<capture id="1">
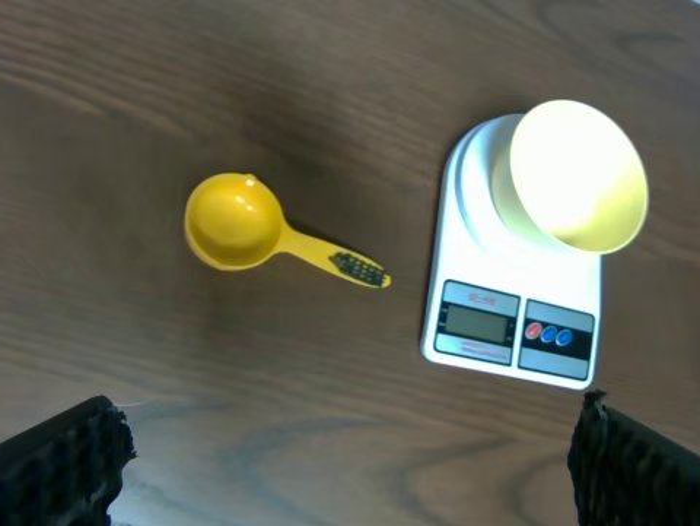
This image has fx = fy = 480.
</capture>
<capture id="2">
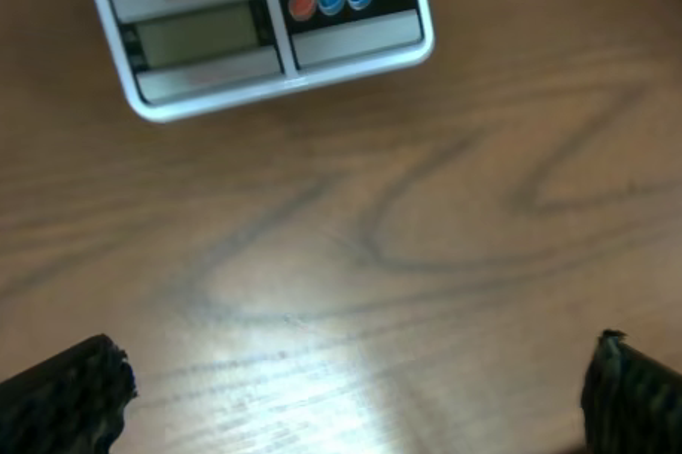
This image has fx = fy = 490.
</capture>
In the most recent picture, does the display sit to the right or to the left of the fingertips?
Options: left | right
left
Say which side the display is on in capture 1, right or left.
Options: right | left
right
